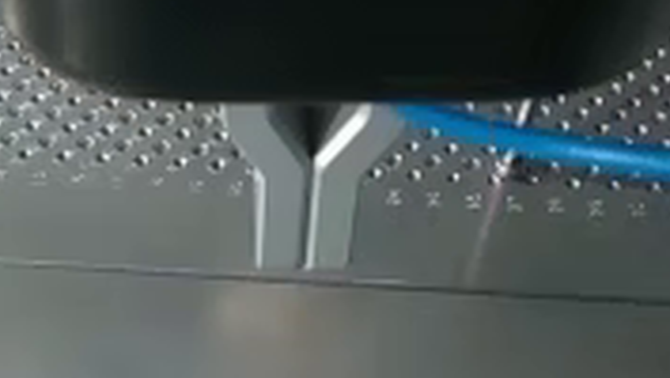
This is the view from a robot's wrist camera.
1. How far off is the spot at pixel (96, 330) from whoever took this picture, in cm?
51.3cm.
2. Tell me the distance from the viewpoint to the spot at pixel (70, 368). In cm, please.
49.9cm.
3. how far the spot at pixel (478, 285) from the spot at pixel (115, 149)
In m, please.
0.196m.
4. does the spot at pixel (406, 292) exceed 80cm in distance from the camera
Nope.
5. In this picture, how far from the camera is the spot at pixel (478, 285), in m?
0.551m.
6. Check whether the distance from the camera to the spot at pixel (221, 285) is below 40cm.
Nope.
